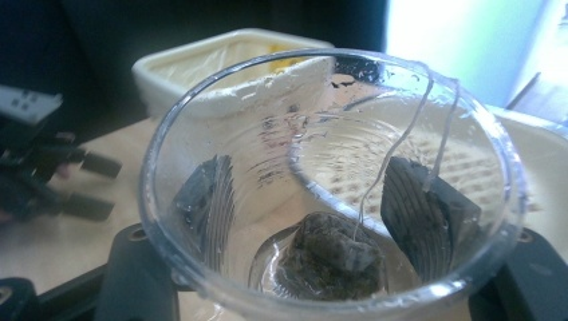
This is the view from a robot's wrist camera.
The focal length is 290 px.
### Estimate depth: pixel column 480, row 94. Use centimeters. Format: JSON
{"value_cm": 166.4}

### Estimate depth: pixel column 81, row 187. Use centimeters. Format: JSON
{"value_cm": 38.1}

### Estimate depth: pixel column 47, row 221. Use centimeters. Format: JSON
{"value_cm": 33.6}

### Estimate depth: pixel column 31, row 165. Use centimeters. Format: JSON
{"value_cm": 30.2}

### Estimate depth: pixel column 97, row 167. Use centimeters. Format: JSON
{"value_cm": 36.0}

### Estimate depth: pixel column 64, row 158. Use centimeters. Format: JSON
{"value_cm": 33.0}

